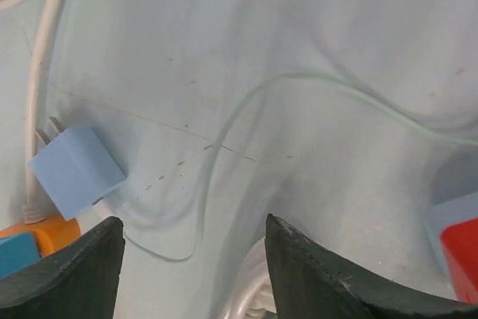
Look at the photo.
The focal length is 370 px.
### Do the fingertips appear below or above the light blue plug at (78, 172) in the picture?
below

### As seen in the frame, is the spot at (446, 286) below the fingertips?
yes

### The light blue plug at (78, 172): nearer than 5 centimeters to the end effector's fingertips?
no

